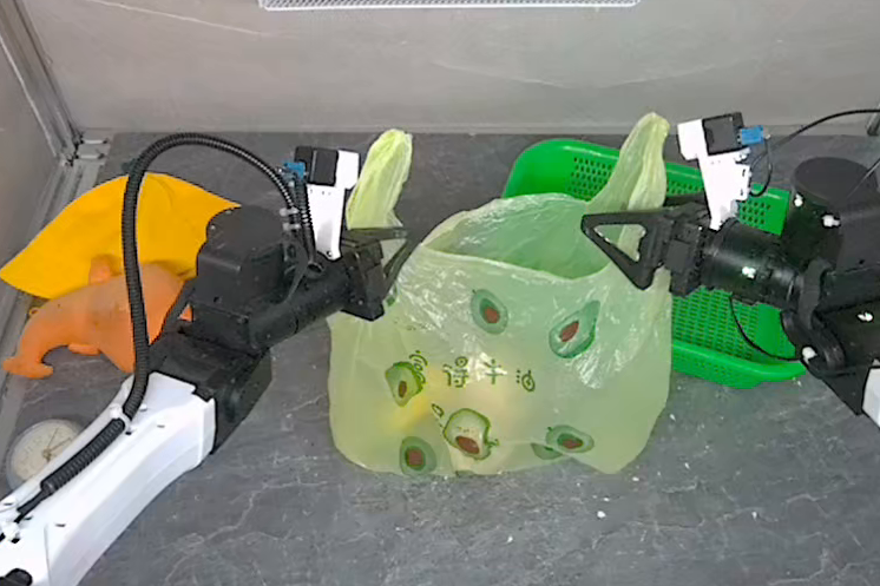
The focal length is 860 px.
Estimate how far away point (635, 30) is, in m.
1.132
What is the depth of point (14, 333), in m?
1.088
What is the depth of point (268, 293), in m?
0.647
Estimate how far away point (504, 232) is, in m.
0.856
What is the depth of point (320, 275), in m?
0.701
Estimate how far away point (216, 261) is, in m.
0.608
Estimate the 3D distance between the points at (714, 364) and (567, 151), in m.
0.327
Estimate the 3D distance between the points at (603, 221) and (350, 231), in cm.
21.4
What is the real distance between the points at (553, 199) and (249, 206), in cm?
32.4
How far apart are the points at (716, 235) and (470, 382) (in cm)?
26.2
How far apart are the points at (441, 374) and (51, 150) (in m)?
0.772
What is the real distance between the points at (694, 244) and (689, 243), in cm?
0.4
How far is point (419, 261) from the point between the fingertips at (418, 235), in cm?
2.5
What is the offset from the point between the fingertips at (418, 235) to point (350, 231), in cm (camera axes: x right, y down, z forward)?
-5.7, -0.5, -5.5
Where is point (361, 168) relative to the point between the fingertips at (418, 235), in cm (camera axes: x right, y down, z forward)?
-4.6, -5.9, -7.2
